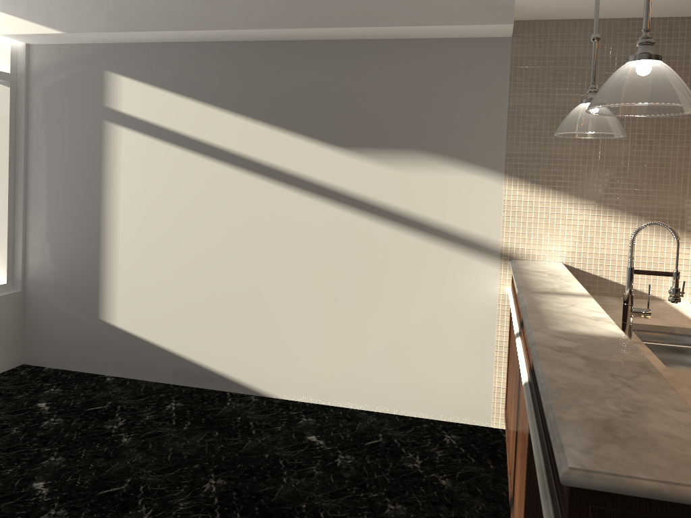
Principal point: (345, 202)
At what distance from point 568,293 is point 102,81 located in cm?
356

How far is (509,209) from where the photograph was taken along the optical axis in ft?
12.3

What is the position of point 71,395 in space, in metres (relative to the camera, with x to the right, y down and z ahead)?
(-1.88, 1.32, 4.08)

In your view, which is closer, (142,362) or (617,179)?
(617,179)

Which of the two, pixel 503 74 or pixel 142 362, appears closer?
pixel 503 74

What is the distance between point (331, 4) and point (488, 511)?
2.93m

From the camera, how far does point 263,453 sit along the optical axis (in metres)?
3.35

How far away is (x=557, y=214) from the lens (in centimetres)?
370

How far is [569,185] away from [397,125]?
114 cm

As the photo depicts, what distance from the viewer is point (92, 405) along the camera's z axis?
3.93 m

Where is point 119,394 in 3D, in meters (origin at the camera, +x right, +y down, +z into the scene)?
(-1.57, 1.33, 4.12)

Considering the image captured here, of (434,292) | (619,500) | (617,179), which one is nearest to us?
(619,500)

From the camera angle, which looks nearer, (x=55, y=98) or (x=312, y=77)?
(x=312, y=77)

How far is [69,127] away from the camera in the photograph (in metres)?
4.51

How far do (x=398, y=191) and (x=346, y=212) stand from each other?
0.38m

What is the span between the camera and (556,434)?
3.79 ft

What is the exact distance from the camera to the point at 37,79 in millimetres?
4564

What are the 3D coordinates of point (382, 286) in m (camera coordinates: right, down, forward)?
(0.25, 0.56, 3.98)

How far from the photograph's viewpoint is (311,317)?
4.10 metres

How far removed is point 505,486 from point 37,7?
4.28 metres

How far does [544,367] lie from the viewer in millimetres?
1558

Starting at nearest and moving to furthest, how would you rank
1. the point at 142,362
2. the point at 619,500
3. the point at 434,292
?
the point at 619,500
the point at 434,292
the point at 142,362

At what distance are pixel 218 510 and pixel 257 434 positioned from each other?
2.72 ft
